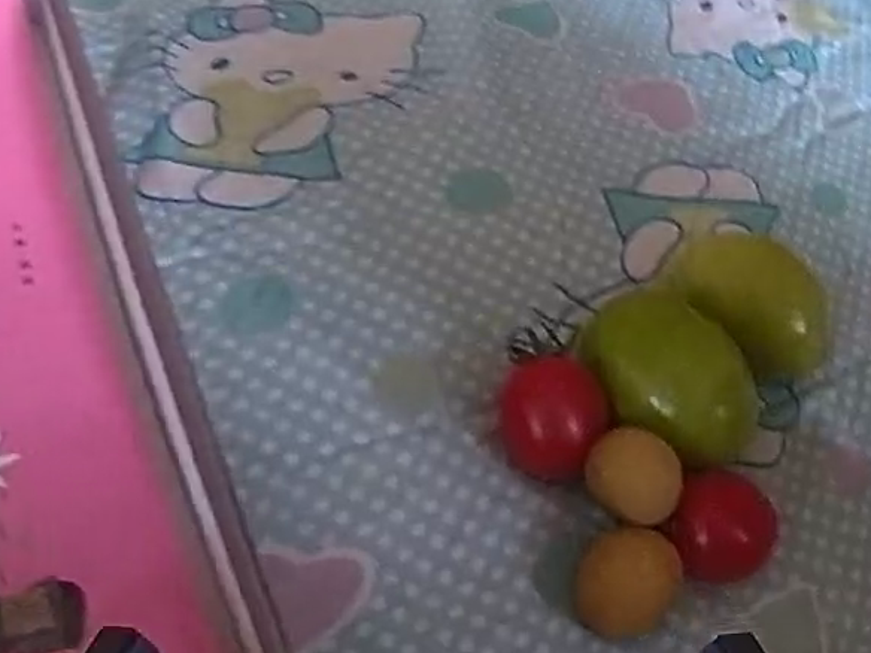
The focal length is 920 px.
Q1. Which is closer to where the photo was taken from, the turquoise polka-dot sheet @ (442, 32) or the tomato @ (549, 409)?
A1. the tomato

